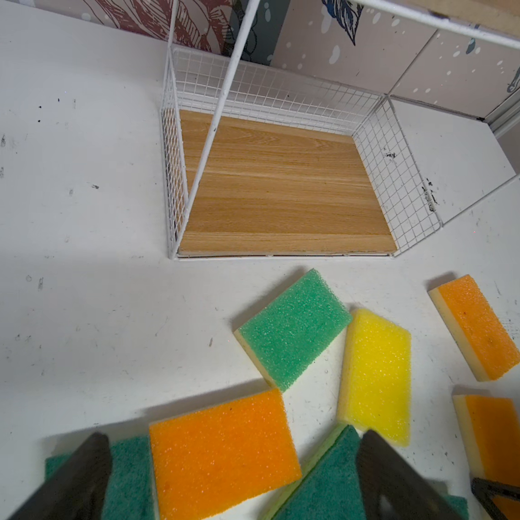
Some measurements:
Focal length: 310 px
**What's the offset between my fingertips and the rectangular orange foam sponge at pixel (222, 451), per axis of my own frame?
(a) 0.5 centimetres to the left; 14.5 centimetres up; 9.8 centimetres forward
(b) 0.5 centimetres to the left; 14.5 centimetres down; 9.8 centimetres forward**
(b) 0.5 centimetres to the left; 14.5 centimetres down; 9.8 centimetres forward

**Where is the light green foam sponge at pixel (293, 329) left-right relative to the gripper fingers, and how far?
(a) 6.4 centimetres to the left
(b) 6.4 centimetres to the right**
(b) 6.4 centimetres to the right

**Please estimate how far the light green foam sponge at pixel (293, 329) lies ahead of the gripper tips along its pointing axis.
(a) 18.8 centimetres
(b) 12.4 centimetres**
(a) 18.8 centimetres

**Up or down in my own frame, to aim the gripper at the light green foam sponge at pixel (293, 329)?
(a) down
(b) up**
(a) down

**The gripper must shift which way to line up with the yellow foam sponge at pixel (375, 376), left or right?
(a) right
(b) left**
(a) right

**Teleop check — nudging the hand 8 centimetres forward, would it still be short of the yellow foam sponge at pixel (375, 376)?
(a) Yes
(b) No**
(a) Yes

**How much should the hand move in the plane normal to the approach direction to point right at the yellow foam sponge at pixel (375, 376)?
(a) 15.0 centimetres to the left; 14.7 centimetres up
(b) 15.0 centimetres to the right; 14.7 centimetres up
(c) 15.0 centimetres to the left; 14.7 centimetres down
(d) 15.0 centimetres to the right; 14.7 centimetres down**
(d) 15.0 centimetres to the right; 14.7 centimetres down

